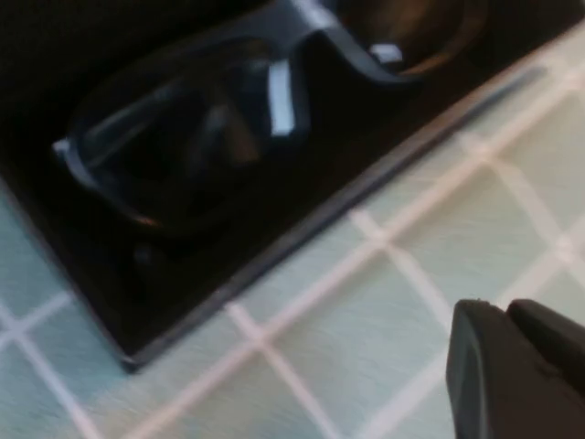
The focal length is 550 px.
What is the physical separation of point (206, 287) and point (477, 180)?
0.10m

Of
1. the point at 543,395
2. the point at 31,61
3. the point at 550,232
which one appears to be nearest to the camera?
the point at 543,395

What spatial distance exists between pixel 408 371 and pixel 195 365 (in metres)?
0.06

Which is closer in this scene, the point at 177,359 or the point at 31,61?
the point at 31,61

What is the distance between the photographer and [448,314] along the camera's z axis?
163 mm

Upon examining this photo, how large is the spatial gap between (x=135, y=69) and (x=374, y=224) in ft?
0.27

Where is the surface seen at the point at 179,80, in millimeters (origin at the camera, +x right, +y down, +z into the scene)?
(-24, -32, 122)

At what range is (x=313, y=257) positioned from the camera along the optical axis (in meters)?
0.16

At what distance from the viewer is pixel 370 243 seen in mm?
165

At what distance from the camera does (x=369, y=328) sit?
6.25 inches

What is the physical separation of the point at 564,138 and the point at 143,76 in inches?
5.48

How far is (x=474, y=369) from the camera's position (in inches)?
3.75

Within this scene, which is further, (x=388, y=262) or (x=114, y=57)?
(x=388, y=262)

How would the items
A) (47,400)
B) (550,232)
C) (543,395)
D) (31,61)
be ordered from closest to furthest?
(543,395) < (31,61) < (47,400) < (550,232)

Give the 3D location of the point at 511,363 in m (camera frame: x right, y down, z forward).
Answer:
(0.034, 0.021, 0.086)

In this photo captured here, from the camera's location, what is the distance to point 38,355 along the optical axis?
5.70 inches

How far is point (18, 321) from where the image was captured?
0.15 meters

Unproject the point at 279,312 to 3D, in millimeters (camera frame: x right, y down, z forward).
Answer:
(-3, 24, 156)

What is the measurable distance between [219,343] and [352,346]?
0.123 feet

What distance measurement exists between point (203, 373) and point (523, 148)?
0.12 meters

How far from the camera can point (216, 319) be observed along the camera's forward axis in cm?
15.3

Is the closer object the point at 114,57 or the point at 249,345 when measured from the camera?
the point at 114,57

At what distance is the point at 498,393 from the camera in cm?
7.8
